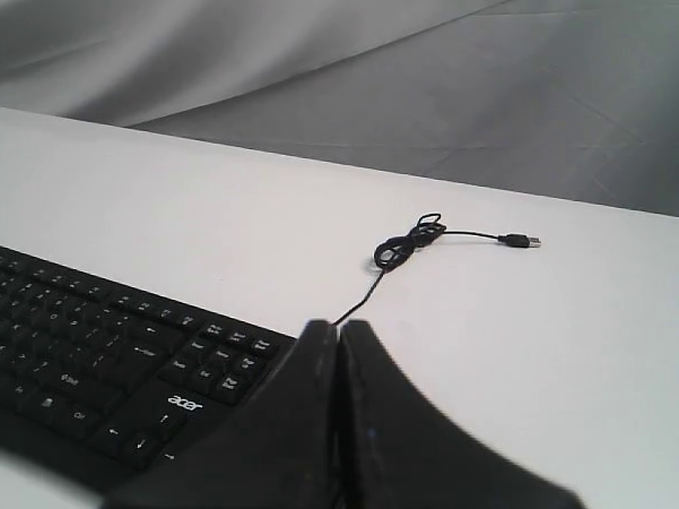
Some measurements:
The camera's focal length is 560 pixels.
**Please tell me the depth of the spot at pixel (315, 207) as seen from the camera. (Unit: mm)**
The depth is 613 mm.

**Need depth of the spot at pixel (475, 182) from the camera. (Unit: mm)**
Approximately 916 mm.

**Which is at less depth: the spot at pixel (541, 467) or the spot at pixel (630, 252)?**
It looks like the spot at pixel (541, 467) is nearer.

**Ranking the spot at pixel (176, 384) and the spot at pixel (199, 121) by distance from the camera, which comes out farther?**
That's the spot at pixel (199, 121).

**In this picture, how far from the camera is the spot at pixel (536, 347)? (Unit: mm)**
Somewhere near 427 mm.

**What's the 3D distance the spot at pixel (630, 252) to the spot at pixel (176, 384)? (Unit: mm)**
Looks like 445 mm.

